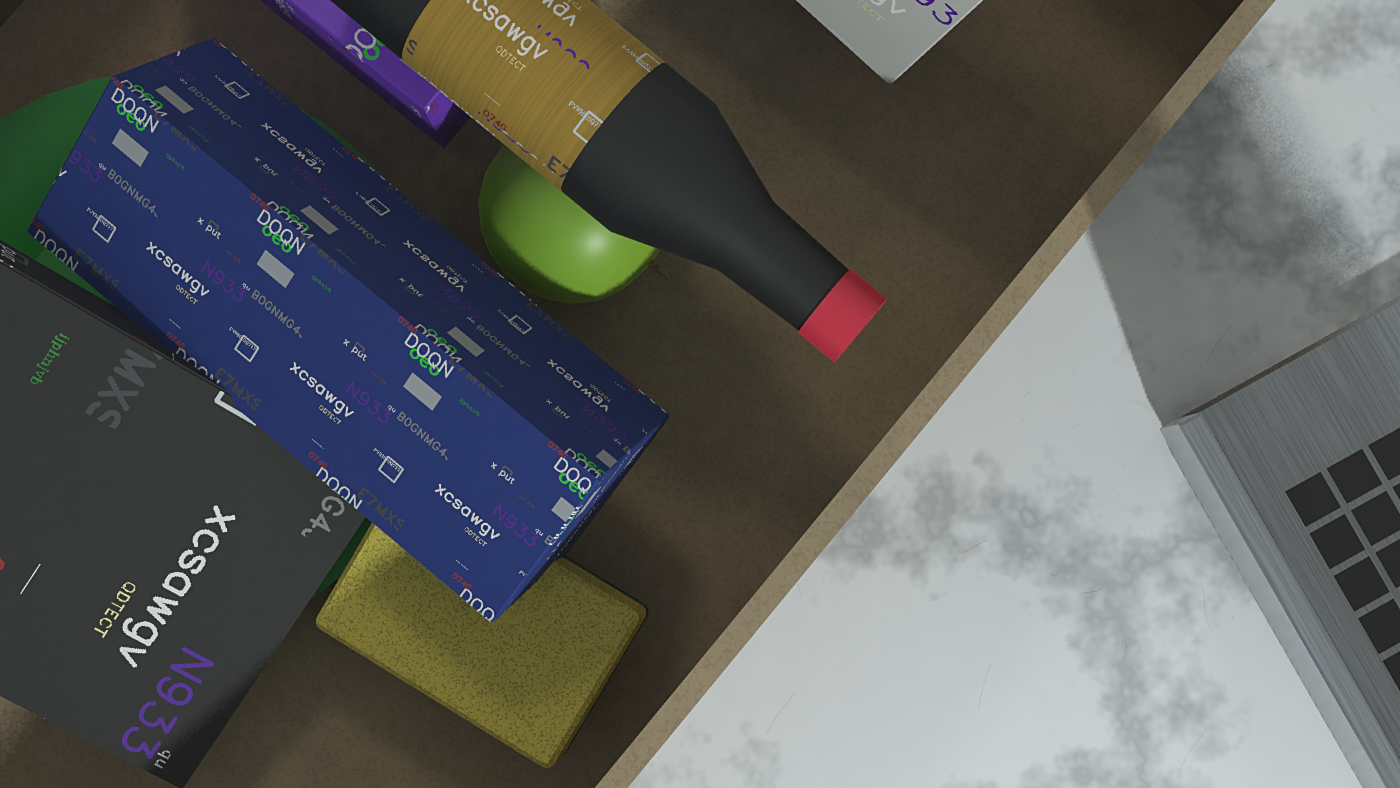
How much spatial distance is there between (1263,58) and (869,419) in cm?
21.9

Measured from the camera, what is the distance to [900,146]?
3.378ft

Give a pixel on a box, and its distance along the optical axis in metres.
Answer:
(344, 321), 0.907 metres

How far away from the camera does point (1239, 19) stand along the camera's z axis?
91.5 centimetres

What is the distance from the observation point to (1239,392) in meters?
1.010

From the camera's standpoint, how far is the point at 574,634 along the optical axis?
958 millimetres

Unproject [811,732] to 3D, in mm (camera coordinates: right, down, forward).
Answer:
(44, 134, 1008)

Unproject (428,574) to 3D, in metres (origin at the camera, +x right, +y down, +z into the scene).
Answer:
(-0.103, 0.068, 0.965)

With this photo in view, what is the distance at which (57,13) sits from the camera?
40.77 inches

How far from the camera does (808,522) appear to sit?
1.014m

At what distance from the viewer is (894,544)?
1016mm

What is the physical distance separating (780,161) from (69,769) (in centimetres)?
37.2

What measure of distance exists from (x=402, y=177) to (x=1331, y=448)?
15.22 inches

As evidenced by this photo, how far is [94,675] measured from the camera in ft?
3.133

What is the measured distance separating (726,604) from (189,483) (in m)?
0.217

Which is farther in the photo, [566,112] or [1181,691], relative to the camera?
[1181,691]
